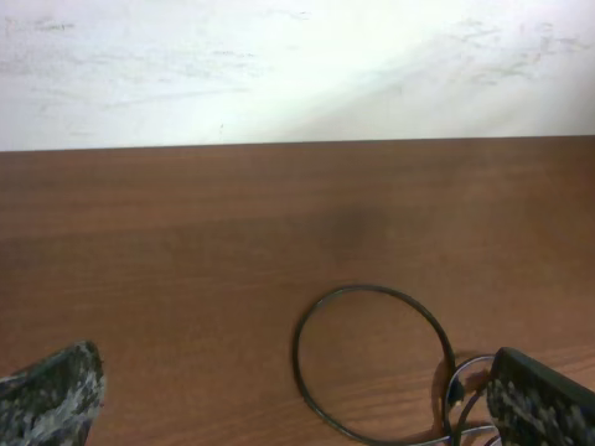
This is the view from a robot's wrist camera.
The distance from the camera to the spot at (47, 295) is 421 millimetres.
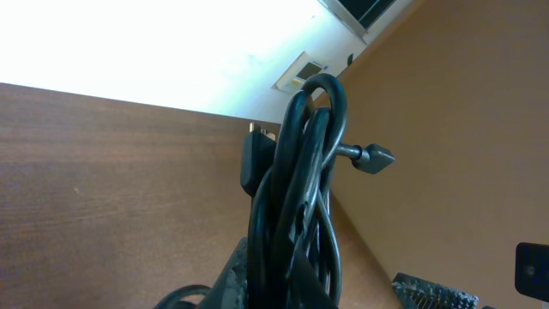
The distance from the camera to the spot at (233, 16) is 528 millimetres.
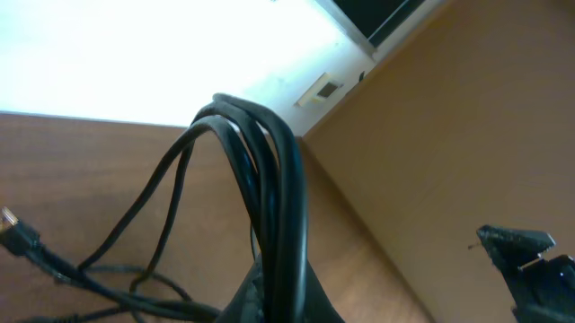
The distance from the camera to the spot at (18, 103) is 402 millimetres.
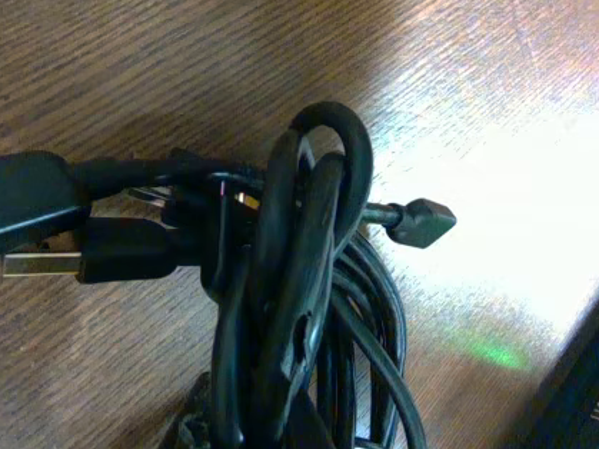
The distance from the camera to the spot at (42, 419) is 106 millimetres.
